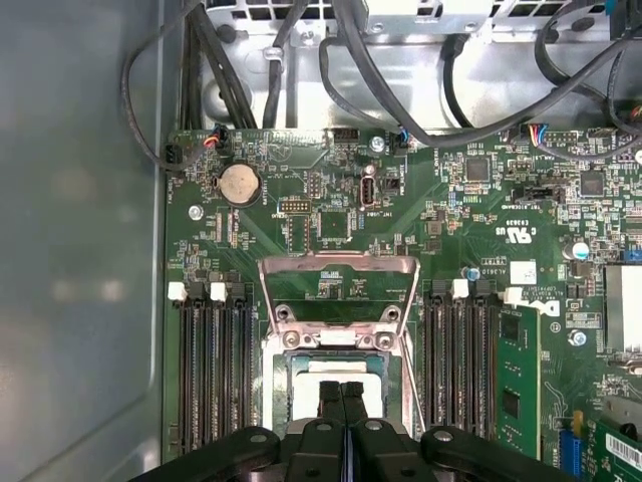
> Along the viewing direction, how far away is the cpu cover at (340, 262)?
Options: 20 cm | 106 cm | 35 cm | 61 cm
20 cm
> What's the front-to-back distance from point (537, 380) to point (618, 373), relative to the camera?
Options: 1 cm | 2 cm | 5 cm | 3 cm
3 cm
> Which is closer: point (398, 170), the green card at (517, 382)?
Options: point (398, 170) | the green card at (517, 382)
the green card at (517, 382)
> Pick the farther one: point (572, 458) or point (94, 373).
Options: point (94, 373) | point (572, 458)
point (572, 458)
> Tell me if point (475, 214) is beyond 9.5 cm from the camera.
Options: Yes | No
Yes
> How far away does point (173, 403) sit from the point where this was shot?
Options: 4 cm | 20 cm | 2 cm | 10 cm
20 cm
